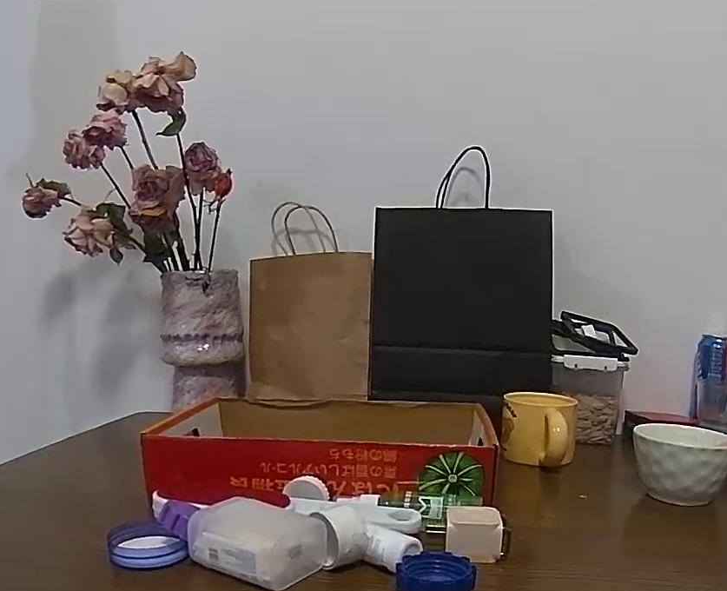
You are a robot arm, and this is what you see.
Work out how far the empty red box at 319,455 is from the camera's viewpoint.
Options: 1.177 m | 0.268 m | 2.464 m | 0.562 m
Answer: 0.562 m
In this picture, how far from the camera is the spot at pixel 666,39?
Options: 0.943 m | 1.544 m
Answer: 0.943 m
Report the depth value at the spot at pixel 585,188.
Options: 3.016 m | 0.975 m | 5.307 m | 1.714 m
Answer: 0.975 m
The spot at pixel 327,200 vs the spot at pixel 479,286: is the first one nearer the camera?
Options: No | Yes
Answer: No
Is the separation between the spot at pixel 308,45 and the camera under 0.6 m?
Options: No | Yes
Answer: No
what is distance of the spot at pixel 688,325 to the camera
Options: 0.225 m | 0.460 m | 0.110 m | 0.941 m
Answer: 0.941 m
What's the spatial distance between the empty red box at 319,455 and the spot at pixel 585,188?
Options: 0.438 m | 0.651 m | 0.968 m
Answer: 0.651 m
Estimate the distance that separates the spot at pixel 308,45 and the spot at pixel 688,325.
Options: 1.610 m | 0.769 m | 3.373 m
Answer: 0.769 m
